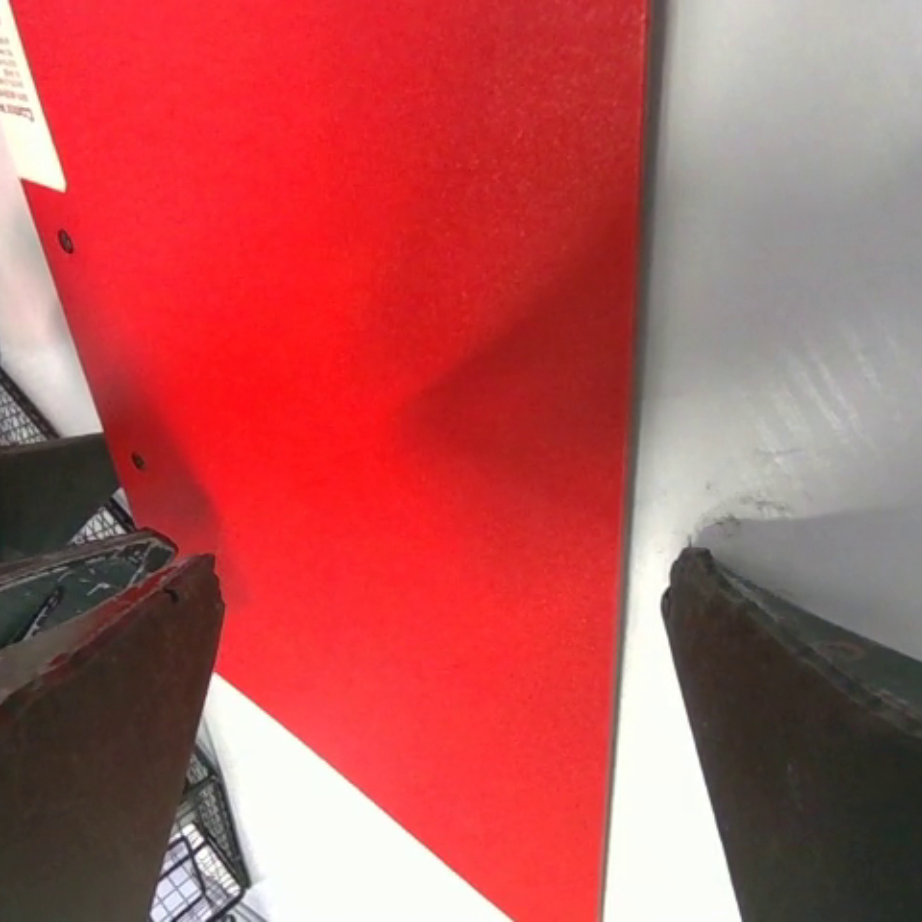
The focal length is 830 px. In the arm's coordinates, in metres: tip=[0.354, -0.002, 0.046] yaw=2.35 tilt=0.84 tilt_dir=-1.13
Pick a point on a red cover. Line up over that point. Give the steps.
Red cover: at (346, 210)
Going straight down, the gripper lands at: (544, 503)
Offset right in the image ≈ -0.053 m
Offset up in the image ≈ 0.046 m
Image right, in the arm's axes = (cos(yaw), sin(yaw)) = (cos(2.35), sin(2.35)) = (-0.703, 0.711)
Image up, in the arm's axes = (-sin(yaw), cos(yaw)) = (-0.711, -0.703)
Move = offset right * image right + offset up * image up = -0.053 * (-0.703, 0.711) + 0.046 * (-0.711, -0.703) = (0.005, -0.070) m
Goal = tip + move = (0.354, -0.002) + (0.005, -0.070) = (0.359, -0.072) m
Length of the move = sqrt(0.005^2 + (-0.070)^2) = 0.070 m
Lined up before the move (within 0.02 m)? 0.070 >= 0.02, so no
